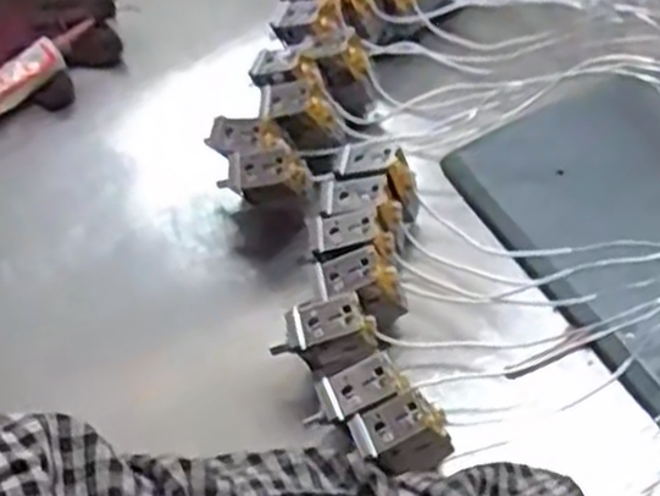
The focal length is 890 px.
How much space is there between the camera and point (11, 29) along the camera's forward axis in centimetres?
67.6

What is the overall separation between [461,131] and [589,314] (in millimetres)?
171

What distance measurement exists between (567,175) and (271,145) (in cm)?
19.7

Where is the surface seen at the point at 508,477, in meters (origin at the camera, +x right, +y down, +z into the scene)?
(0.069, 0.089, 0.338)

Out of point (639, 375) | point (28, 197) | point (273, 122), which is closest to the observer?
point (639, 375)

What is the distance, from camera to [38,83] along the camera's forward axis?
628mm

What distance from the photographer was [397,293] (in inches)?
19.23

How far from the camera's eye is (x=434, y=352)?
50.0cm

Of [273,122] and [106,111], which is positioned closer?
[273,122]

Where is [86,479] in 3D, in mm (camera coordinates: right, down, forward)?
(-76, 72, 272)

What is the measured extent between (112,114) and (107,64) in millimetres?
45

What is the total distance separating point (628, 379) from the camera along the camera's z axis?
1.555ft

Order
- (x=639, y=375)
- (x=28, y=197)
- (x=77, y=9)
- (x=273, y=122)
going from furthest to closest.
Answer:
(x=77, y=9), (x=28, y=197), (x=273, y=122), (x=639, y=375)

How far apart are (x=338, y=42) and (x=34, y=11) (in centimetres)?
24.7

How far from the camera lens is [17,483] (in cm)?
25.0

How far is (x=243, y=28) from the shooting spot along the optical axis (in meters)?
0.685

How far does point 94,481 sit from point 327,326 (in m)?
0.202

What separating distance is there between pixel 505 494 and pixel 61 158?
0.420 meters

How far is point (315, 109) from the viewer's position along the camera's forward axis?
56.5 centimetres

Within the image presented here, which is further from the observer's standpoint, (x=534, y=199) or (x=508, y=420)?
(x=534, y=199)

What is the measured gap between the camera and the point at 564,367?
0.507 m

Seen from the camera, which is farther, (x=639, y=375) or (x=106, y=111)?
(x=106, y=111)

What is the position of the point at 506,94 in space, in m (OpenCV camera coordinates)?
(0.115, -0.099, 0.581)
